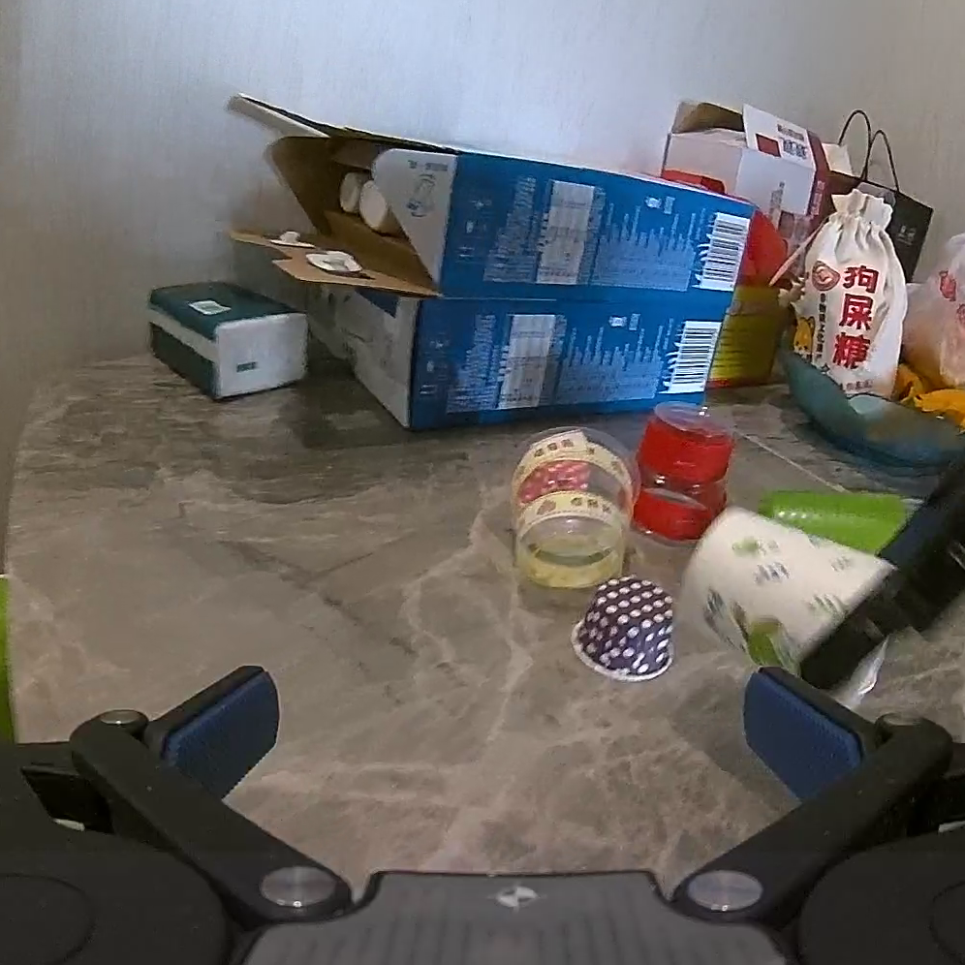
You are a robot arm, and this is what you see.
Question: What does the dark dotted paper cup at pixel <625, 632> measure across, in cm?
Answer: About 4.6cm.

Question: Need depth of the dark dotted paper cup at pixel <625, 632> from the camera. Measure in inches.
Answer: I'd estimate 12.9in.

